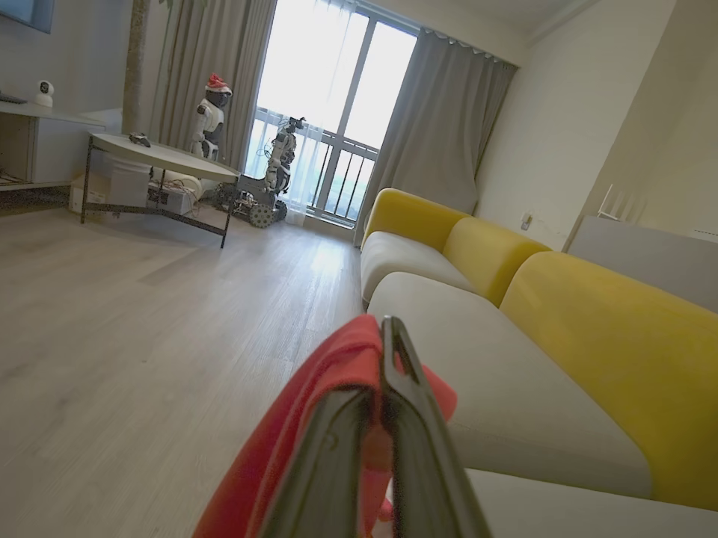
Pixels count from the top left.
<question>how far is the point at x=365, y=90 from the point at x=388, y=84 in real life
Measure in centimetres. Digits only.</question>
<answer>24.4</answer>
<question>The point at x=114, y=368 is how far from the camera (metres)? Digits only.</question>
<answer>1.065</answer>
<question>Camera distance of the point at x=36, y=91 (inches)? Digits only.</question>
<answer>83.9</answer>
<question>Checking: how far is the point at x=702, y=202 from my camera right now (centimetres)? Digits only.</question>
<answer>154.2</answer>
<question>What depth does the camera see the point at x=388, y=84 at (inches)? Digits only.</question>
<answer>148.2</answer>
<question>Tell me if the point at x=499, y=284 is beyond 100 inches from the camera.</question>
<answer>No.</answer>
